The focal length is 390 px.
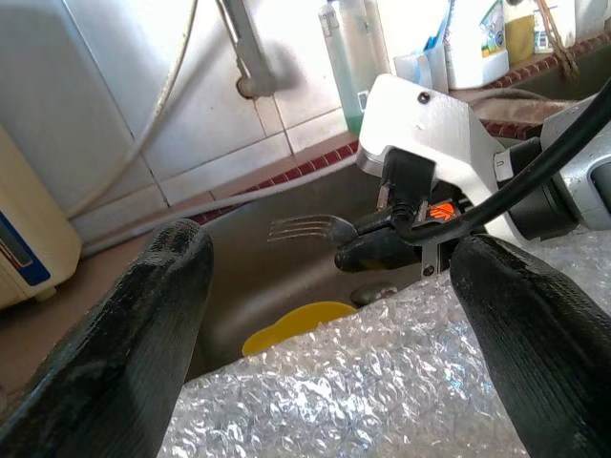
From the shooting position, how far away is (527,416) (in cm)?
7.1

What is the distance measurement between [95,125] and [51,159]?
0.065 metres

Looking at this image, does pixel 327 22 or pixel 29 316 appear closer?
pixel 29 316

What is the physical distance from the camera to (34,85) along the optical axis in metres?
0.425

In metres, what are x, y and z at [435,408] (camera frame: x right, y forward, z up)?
(0.043, 0.131, -0.061)

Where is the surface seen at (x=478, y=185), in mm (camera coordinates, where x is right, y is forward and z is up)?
(73, 163, 19)

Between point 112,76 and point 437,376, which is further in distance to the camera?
point 112,76

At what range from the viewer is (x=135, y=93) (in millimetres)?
463

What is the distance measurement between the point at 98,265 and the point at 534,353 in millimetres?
436

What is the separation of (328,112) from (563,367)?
0.547 meters

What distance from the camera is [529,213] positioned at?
0.543ft

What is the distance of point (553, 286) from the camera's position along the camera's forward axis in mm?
70

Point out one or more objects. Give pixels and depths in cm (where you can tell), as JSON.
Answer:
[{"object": "fork", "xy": [303, 227]}, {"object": "yellow cup", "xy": [285, 324], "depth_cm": 39.6}]

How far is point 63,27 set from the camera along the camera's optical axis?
421 millimetres

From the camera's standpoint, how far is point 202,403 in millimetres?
145

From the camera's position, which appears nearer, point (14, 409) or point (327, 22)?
point (14, 409)

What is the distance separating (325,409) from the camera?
0.452 feet
